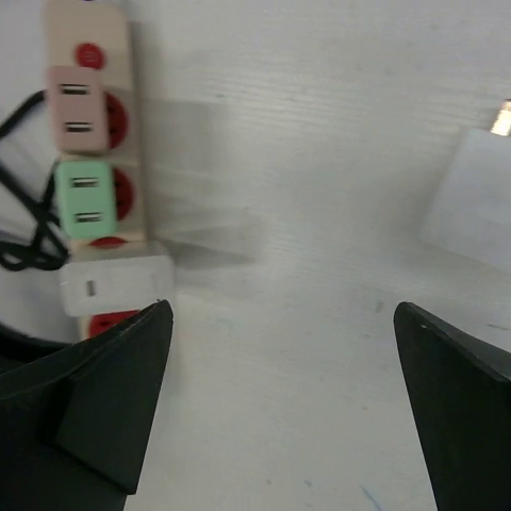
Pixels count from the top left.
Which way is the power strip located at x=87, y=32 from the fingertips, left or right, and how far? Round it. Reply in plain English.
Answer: Measured left/right from the fingertips, the power strip located at x=87, y=32 sits 11 cm left.
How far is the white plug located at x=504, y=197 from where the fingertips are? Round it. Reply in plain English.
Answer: The distance separating the white plug located at x=504, y=197 from the fingertips is 13 cm.
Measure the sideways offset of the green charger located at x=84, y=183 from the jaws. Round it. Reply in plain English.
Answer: To line the gripper up with the green charger located at x=84, y=183, it needs to move 10 cm left.
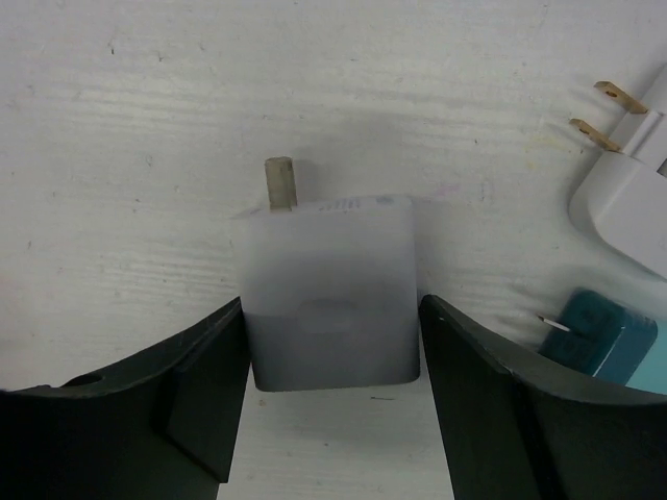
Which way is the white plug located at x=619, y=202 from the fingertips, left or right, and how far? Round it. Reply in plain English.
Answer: Measured left/right from the fingertips, the white plug located at x=619, y=202 sits 9 cm right.
